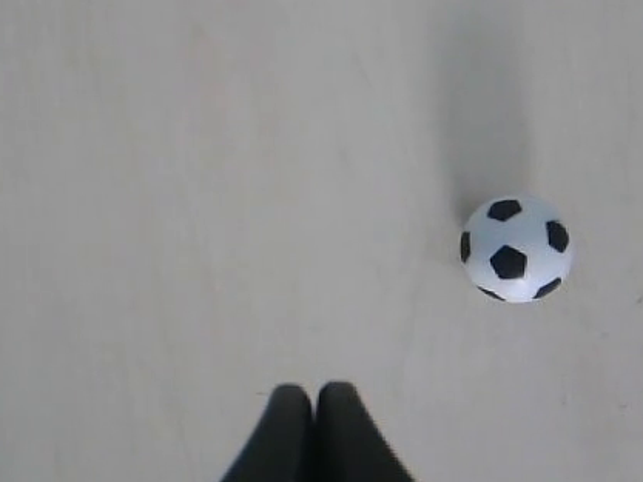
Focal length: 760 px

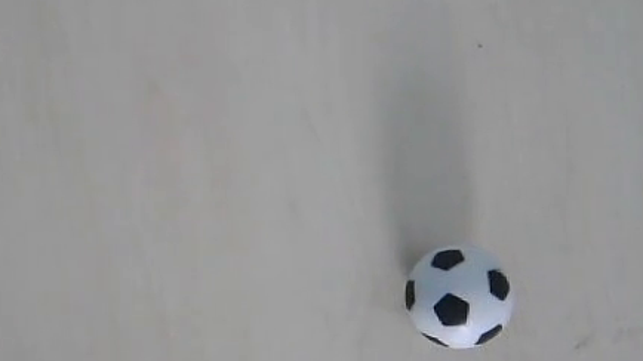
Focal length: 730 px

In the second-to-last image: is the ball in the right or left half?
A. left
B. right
B. right

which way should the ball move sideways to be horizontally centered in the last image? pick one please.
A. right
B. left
B. left

